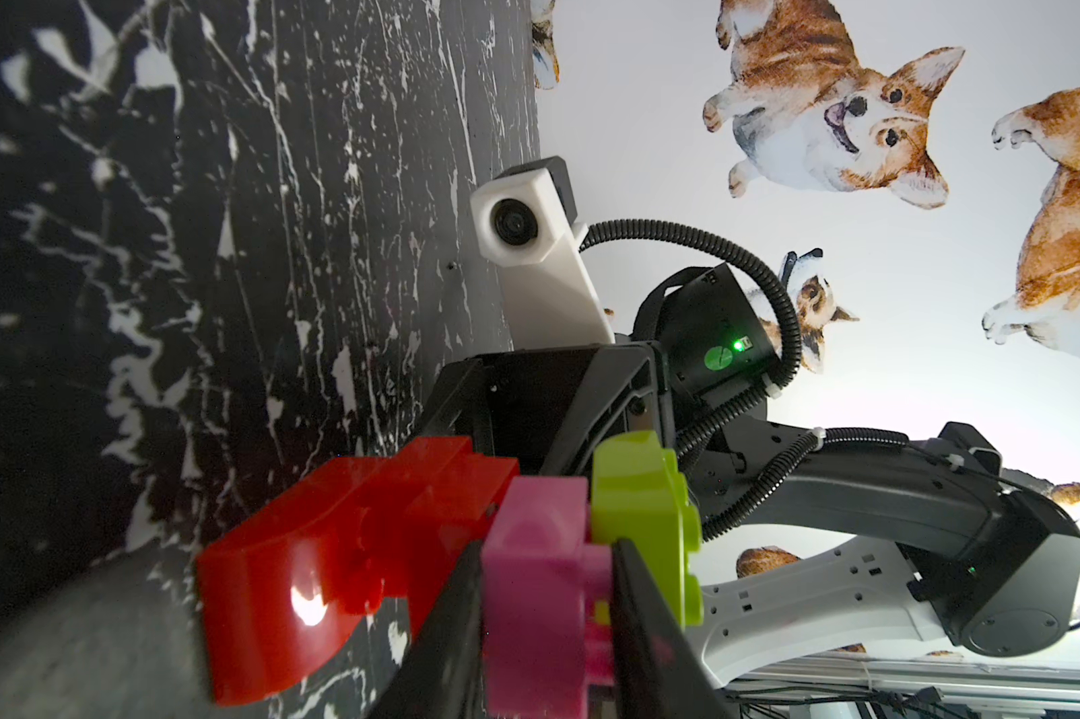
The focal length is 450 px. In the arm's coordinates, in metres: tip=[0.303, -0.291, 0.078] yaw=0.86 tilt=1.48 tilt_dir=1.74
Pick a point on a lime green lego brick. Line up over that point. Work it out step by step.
Lime green lego brick: at (642, 509)
Where the gripper would land: (324, 562)
Offset right in the picture ≈ 0.000 m
Offset up in the picture ≈ 0.009 m
Picture right, in the arm's axes = (cos(yaw), sin(yaw)) = (cos(0.86), sin(0.86)) = (0.652, 0.758)
Picture up, in the arm's axes = (-sin(yaw), cos(yaw)) = (-0.758, 0.652)
Move = offset right · picture right + offset up · picture up = 0.000 · (0.652, 0.758) + 0.009 · (-0.758, 0.652) = (-0.007, 0.006) m
Goal = tip + move = (0.303, -0.291) + (-0.007, 0.006) = (0.296, -0.285) m
Distance to move = √((-0.007)² + 0.006²) = 0.009 m
Lined up before the move (within 0.02 m)? 0.009 < 0.02, so yes
